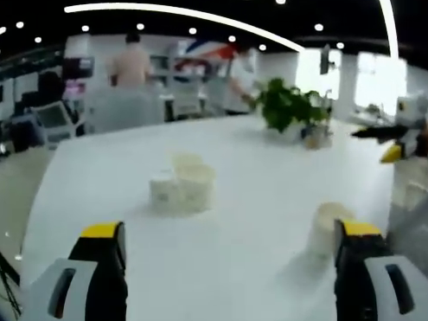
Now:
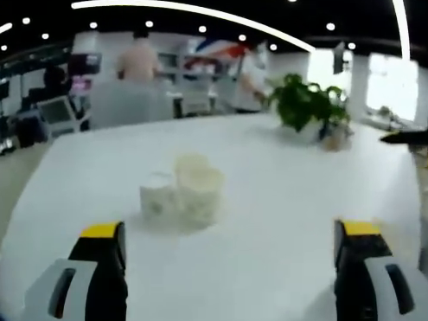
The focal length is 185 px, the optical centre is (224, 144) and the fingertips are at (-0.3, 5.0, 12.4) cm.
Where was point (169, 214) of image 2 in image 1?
[172, 203]
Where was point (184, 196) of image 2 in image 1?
[184, 189]
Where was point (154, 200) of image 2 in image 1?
[161, 191]
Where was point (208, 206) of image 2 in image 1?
[203, 195]
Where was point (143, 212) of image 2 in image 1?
[151, 202]
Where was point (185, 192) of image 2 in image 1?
[185, 185]
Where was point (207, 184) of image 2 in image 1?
[203, 177]
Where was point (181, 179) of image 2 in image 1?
[181, 174]
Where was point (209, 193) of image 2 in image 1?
[205, 185]
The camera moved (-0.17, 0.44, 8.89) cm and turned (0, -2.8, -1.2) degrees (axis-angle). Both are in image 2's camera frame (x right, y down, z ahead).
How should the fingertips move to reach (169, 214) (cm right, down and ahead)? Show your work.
In image 1: (172, 203)
Lens distortion: too large to triangulate
Depth by eye ≈ 27.4 cm
Right of the camera ≈ -9.0 cm
Down from the camera ≈ 11.2 cm
From the fingertips = (right, down, depth) - fingertips = (-9.0, 11.2, 27.4) - (-0.3, 5.0, 12.4) = (-8.7, 6.2, 15.0) cm
Would closing now pinch that exact spot? no
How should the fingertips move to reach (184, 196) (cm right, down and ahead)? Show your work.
In image 1: (184, 189)
Lens distortion: too large to triangulate
Depth by eye ≈ 26.4 cm
Right of the camera ≈ -6.0 cm
Down from the camera ≈ 7.8 cm
From the fingertips = (right, down, depth) - fingertips = (-6.0, 7.8, 26.4) - (-0.3, 5.0, 12.4) = (-5.7, 2.8, 14.0) cm
Would closing now pinch that exact spot? no
